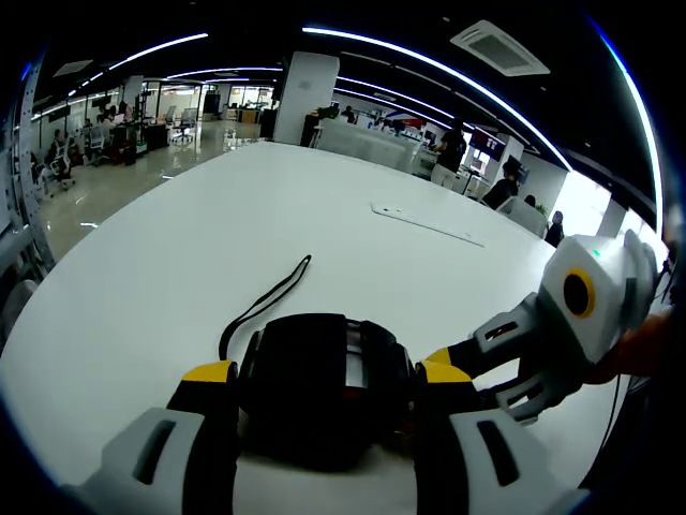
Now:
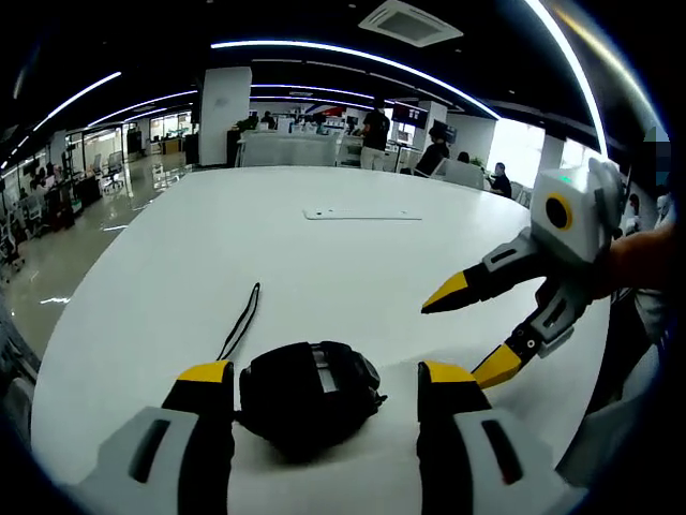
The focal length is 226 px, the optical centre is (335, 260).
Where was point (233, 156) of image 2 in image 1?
[307, 139]
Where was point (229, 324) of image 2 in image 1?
[265, 288]
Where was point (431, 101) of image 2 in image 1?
[510, 135]
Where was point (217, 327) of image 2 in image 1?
[250, 287]
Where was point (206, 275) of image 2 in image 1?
[255, 234]
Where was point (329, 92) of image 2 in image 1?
[412, 102]
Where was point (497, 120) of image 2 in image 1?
[569, 172]
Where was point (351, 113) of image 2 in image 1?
[430, 128]
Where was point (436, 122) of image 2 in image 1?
[511, 158]
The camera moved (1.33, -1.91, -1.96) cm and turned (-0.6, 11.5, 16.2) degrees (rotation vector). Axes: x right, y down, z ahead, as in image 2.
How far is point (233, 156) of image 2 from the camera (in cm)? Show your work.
In image 1: (307, 139)
Lens distortion: too large to triangulate
Depth by eye ~ 388.9 cm
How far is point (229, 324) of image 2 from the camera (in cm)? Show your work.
In image 1: (265, 288)
Lens distortion: too large to triangulate
Depth by eye ~ 21.6 cm
